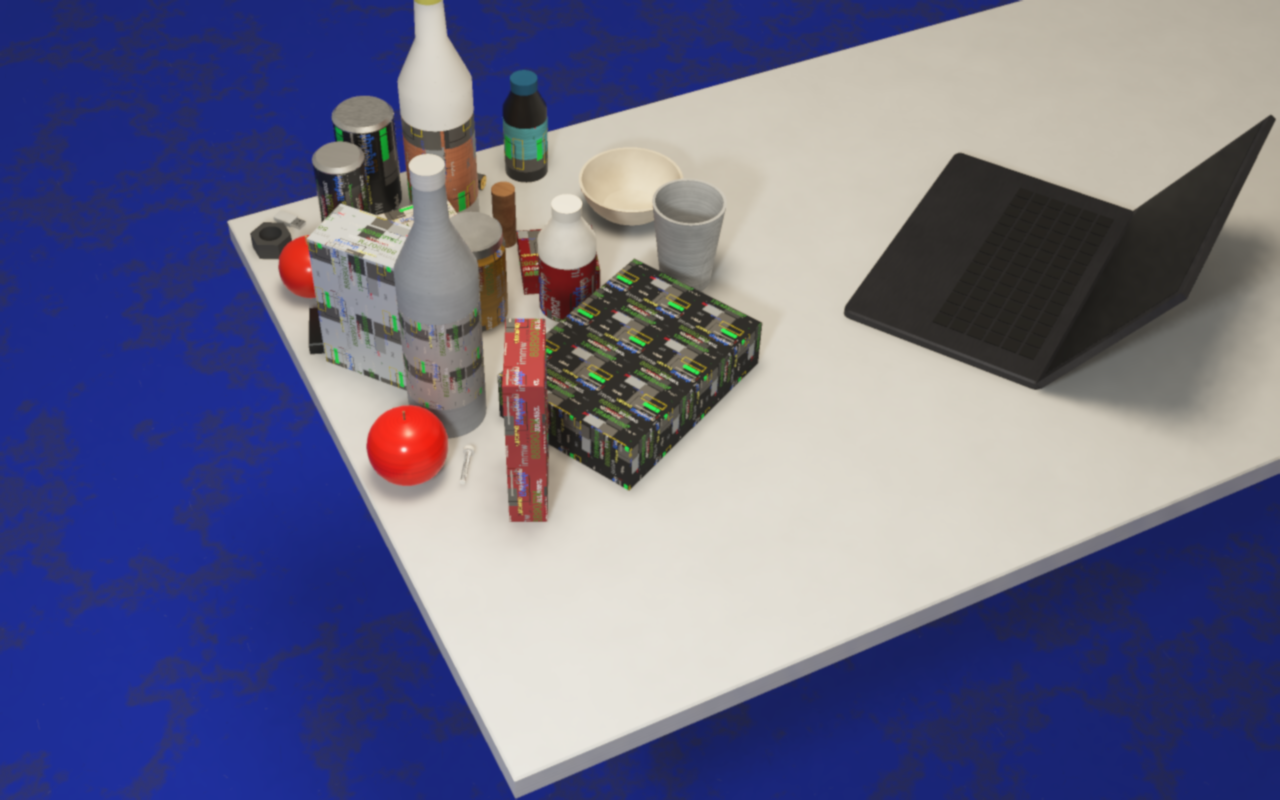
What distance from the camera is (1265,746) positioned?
7.238 ft

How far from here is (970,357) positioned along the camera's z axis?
164.1 centimetres

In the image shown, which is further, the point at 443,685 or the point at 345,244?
the point at 443,685

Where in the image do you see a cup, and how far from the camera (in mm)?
(688, 241), 1651 mm

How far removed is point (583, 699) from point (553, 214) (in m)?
0.493

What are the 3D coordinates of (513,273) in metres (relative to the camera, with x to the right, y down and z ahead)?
(-0.136, -0.136, 1.733)

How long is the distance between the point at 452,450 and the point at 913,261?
1.813 feet

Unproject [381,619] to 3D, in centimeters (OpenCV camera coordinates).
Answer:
(-37.3, 31.7, 232.1)

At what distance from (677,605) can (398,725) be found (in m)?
0.892

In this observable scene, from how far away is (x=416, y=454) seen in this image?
147.0 cm

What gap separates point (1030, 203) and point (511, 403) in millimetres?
743

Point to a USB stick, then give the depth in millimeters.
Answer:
(289, 219), 1776 millimeters

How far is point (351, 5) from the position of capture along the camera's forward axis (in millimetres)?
3458

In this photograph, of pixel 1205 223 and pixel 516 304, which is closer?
pixel 1205 223

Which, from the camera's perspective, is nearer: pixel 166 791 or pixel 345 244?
pixel 345 244

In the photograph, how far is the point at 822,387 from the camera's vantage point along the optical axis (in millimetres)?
1622

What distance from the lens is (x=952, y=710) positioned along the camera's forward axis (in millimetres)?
2235

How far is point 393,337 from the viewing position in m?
1.556

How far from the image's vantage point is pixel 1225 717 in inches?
88.10
